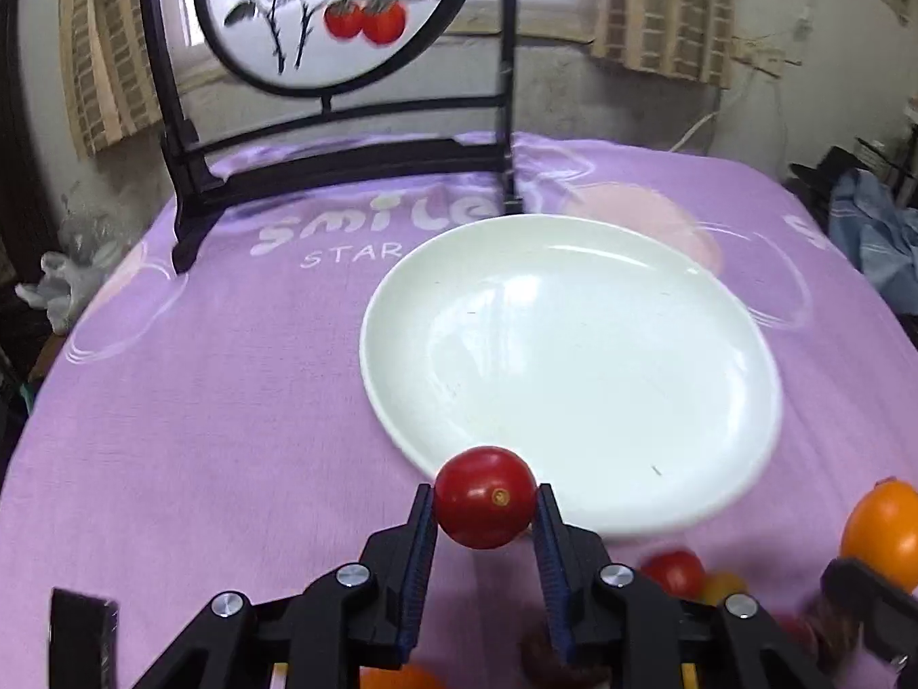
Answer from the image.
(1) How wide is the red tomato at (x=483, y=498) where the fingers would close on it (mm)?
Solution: Looks like 28 millimeters.
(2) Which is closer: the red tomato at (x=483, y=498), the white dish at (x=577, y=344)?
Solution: The red tomato is closest.
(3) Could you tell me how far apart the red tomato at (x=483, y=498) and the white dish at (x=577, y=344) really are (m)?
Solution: ~0.179 meters
